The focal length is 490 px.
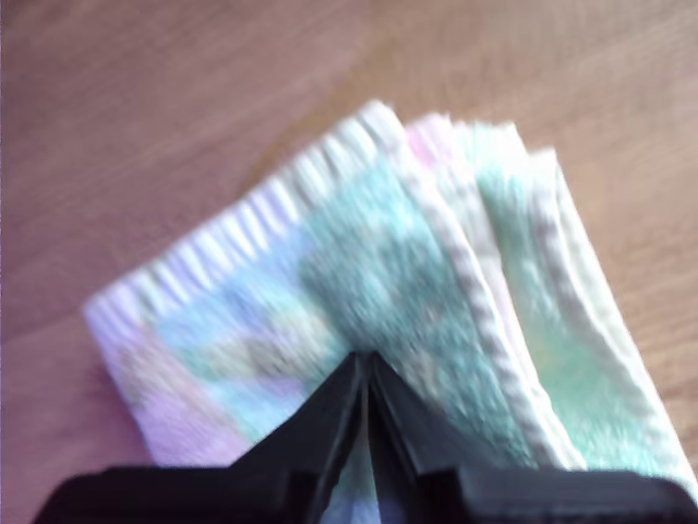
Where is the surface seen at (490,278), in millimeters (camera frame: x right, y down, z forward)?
(32, 3, 117)

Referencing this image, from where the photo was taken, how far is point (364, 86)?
149mm

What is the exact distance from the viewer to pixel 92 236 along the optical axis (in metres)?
0.162

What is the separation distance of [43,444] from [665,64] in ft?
0.747

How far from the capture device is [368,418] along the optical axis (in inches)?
4.62

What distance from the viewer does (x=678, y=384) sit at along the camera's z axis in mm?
143

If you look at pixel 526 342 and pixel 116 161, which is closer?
pixel 526 342

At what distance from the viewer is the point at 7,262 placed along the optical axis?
16.5cm

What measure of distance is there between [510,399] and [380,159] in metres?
0.064

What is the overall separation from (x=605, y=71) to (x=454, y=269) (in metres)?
0.079

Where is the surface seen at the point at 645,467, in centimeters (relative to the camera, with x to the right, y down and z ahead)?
(6.8, 4.8, 11.7)

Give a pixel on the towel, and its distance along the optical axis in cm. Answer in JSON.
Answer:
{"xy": [414, 294], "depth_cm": 11.7}

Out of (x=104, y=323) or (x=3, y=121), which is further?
(x=3, y=121)

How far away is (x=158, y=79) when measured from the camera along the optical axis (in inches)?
6.13

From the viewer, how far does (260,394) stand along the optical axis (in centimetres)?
13.0

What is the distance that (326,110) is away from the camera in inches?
5.92

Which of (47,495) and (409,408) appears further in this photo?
(47,495)

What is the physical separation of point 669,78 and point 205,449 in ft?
0.536
